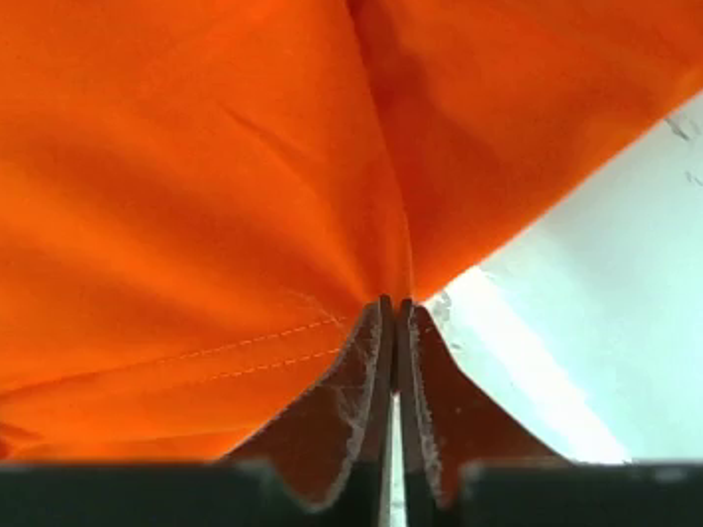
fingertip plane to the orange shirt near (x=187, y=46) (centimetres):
8.0
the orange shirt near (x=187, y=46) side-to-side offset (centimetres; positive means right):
-5.4
